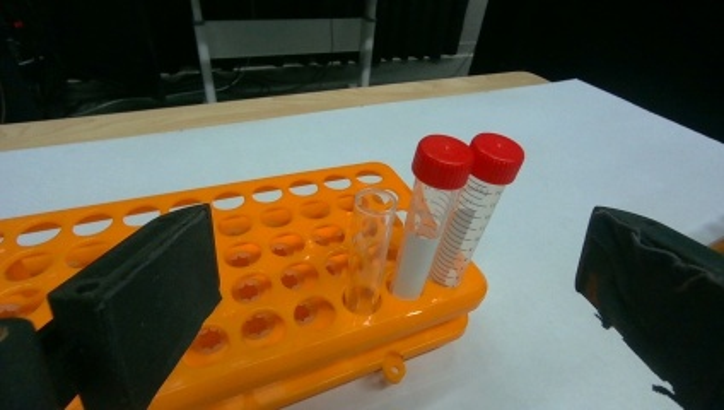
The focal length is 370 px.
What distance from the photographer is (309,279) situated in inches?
7.16

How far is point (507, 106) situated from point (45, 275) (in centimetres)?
49.3

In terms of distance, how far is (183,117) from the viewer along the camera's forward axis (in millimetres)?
417

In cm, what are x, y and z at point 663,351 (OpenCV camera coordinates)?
(5.3, 2.6, 6.5)

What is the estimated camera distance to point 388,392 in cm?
18.5

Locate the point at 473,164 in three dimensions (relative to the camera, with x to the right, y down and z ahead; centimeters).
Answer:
(4.2, -1.5, 14.1)

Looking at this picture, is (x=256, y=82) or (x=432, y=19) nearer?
(x=256, y=82)

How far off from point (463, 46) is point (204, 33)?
1.824 metres

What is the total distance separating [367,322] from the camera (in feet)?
0.533

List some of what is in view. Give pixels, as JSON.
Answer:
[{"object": "uncapped clear tube", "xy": [371, 248]}]

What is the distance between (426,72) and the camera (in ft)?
7.755

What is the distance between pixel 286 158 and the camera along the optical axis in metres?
0.341

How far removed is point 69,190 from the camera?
27.7 cm

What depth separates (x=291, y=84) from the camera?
201.1 centimetres

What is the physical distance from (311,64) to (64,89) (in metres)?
1.207

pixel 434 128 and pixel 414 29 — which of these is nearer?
pixel 434 128

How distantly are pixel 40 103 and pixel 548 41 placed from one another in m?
1.735

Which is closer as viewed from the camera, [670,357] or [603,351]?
[670,357]
